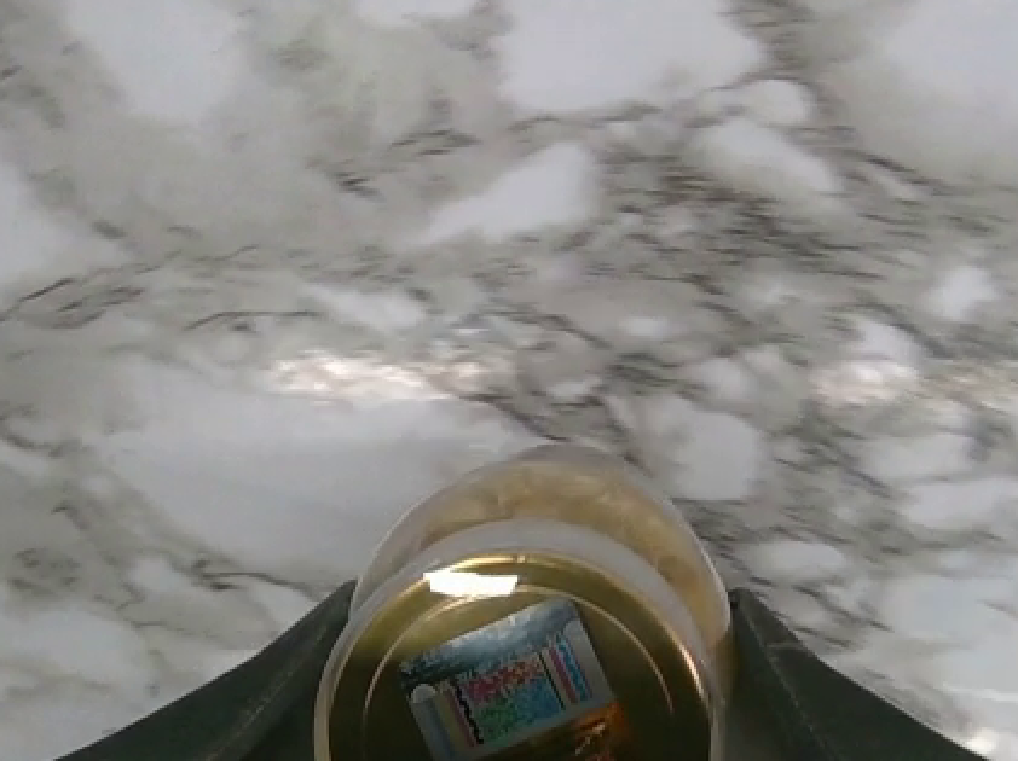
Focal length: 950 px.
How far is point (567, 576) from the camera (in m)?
0.106
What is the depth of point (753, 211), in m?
0.215
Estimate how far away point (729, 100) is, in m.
0.213
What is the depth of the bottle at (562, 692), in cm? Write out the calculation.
Physical size ≈ 4.6 cm
Endpoints: (326, 663), (725, 713)
Size in the image = √((725 − 326)² + (713 − 663)²) = 402 px
Distance from the camera = focal length × physical size ÷ size in the image = 950 × 4.6 ÷ 402 = 10.9 cm
